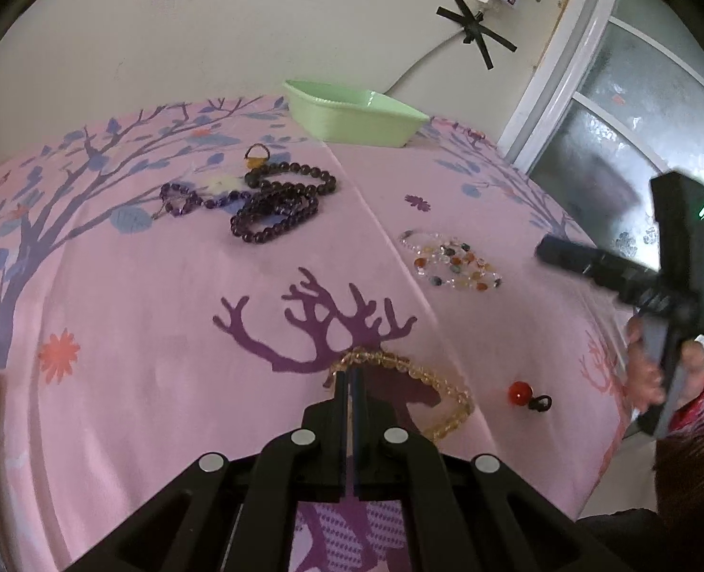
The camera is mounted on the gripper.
Q1. Give me the depth of the spot at (126, 463). I need it in cm.
A1. 8.0cm

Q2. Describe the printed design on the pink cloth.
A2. trees, leaves, flowers and antlers

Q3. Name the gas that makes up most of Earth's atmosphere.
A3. nitrogen

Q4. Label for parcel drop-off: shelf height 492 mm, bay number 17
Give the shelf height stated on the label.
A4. 492 mm

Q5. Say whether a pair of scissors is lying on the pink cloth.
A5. No, there are no scissors on the cloth.

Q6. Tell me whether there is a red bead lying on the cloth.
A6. Yes, a red bead is lying on the cloth.

